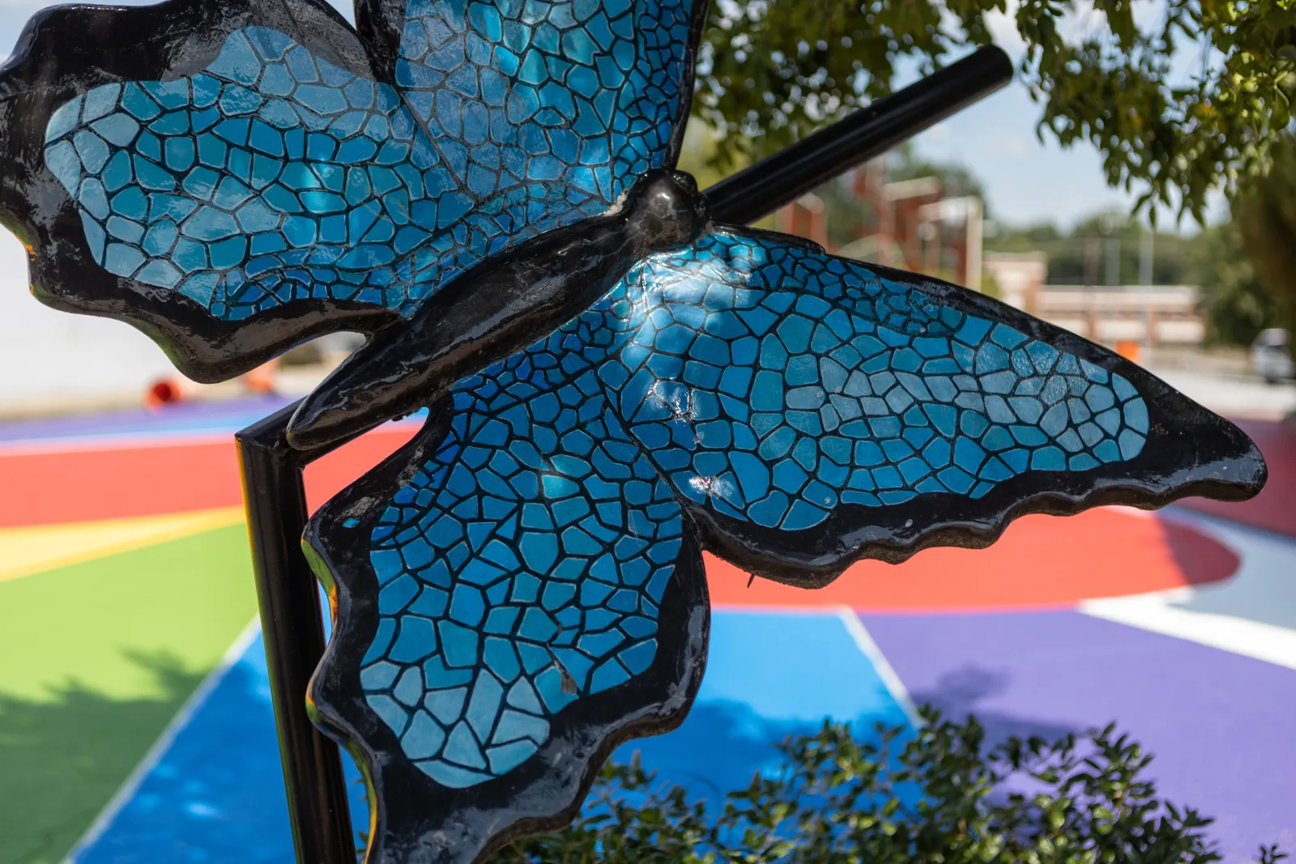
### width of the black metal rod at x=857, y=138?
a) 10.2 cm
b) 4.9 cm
b

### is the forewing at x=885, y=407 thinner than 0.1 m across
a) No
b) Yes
a

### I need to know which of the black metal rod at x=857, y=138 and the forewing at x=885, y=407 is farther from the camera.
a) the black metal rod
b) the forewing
a

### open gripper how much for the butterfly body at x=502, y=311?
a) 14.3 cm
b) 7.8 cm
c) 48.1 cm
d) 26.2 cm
b

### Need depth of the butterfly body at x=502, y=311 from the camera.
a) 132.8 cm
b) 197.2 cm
a

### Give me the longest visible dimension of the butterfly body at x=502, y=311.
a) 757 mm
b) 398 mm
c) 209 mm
b

